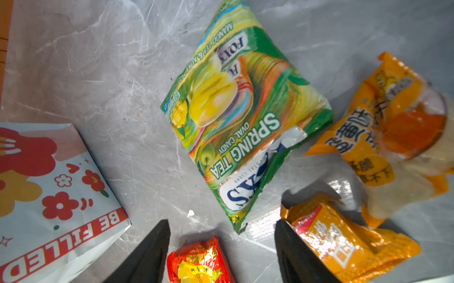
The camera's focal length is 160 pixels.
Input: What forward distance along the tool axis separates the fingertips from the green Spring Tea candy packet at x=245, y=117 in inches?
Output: About 2.0 in.
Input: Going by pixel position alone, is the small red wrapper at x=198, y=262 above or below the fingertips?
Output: The small red wrapper at x=198, y=262 appears below the fingertips in the photo.
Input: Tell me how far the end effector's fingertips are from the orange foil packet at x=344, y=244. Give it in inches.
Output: Around 3.5 in to the orange foil packet at x=344, y=244.
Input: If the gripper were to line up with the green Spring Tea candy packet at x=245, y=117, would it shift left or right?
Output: For the green Spring Tea candy packet at x=245, y=117, it's right.
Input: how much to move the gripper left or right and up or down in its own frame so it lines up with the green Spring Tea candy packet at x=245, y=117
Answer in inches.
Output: To line the gripper up with the green Spring Tea candy packet at x=245, y=117 in its own frame, it should move 0.8 in to the right and 1.8 in up.
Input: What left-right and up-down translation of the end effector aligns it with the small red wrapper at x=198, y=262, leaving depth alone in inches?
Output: 0.9 in to the left and 4.0 in down should do it.
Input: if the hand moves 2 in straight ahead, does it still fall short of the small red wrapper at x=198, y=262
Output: No.
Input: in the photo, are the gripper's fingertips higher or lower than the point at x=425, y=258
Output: In the photo, the gripper's fingertips appear higher than the point at x=425, y=258.
